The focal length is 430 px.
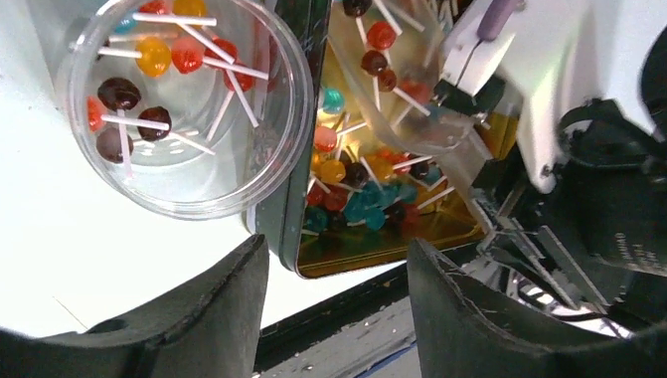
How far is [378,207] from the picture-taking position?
27.9 centimetres

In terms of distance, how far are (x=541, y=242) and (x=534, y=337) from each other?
13.6 centimetres

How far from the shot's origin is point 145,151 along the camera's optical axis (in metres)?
0.199

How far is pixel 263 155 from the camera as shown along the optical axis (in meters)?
0.215

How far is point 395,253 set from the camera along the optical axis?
25.9cm

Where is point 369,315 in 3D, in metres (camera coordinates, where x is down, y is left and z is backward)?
(0.100, -0.028, -0.336)

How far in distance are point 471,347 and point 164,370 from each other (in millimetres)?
52

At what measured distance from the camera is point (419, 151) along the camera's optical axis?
0.243 m

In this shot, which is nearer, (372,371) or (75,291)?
(75,291)

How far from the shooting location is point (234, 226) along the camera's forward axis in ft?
0.791

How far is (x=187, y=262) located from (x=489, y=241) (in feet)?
0.589

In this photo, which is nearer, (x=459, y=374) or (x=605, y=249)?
(x=459, y=374)

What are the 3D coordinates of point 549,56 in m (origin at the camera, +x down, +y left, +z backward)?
(-0.047, -0.077, -0.151)

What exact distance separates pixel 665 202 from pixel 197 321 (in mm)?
166

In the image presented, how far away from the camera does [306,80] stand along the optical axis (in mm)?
169

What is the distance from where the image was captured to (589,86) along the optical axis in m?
0.182

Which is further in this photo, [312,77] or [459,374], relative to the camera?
[312,77]

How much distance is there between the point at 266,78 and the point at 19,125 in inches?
3.94

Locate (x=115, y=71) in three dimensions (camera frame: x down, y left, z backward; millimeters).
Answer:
(-50, 92, -181)

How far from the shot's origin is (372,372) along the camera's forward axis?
35.9 centimetres

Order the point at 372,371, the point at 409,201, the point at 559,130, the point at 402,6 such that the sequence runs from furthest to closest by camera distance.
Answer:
the point at 372,371 > the point at 409,201 > the point at 402,6 > the point at 559,130

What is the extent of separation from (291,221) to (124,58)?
0.100 meters

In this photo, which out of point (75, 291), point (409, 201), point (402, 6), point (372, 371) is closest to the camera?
point (75, 291)
